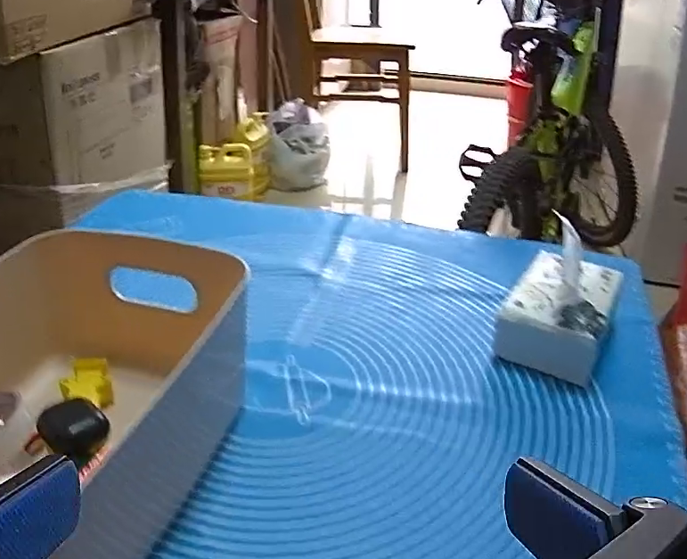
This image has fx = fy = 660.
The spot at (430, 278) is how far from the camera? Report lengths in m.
0.697 m

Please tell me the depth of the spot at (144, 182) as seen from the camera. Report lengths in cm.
140.5 cm

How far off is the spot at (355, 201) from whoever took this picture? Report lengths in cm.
200.0 cm

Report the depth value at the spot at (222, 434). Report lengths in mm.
462 mm

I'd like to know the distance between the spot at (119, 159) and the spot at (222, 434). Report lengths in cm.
98.0 cm

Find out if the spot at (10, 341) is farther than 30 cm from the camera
yes

